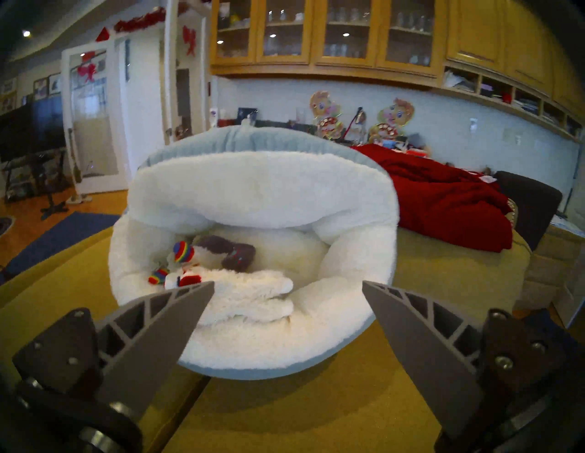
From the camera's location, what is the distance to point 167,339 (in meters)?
0.073

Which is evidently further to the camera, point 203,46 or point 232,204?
point 203,46

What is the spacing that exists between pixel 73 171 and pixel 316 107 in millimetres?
3340

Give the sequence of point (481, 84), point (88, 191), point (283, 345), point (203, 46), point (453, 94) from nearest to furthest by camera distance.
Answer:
point (283, 345) < point (481, 84) < point (453, 94) < point (203, 46) < point (88, 191)

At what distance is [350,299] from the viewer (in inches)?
12.37

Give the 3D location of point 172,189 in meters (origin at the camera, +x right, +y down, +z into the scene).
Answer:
(-0.181, -0.053, 0.336)

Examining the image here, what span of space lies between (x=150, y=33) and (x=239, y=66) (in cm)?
185.9

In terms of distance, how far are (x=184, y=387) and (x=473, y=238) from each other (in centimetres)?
65.7

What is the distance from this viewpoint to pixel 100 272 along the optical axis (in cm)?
50.6

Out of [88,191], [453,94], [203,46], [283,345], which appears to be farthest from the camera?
[88,191]

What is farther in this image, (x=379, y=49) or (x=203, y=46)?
(x=203, y=46)

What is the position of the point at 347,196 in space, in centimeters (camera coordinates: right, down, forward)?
(9.3, -4.3, 34.8)

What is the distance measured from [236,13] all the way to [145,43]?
2.036 meters

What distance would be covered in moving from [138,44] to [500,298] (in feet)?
13.654

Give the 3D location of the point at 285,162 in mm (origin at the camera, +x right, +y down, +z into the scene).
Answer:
(-5, -86, 313)

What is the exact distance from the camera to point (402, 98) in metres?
1.576

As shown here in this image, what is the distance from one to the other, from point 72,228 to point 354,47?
113.15 inches

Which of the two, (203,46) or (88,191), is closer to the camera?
(203,46)

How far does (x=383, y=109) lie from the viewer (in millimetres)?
1658

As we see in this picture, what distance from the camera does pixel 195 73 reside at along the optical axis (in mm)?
1795

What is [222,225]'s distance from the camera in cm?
50.4

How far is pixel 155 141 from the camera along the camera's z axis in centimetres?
330.6

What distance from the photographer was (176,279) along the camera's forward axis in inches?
12.70
